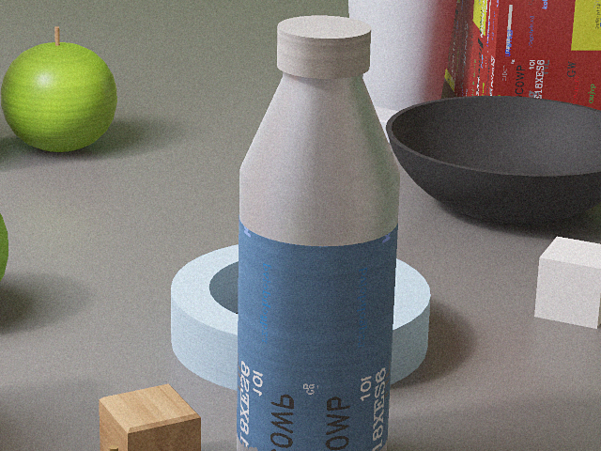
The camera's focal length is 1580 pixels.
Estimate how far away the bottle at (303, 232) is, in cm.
51.7
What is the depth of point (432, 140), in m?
0.85
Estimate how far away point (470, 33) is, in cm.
95.6
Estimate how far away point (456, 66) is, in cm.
99.9
